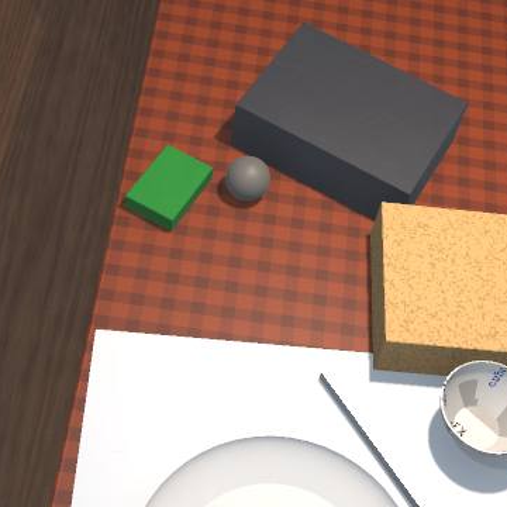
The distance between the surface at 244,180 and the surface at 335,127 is 10.2 cm.
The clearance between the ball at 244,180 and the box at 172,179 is 1.4 cm.
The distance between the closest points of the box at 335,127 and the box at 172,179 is 4.7 cm.
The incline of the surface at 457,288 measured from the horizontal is 0°.
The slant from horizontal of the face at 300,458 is 29°.
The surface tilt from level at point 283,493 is 0°.
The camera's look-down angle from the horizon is 56°.
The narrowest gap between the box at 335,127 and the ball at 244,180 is 2.0 cm.
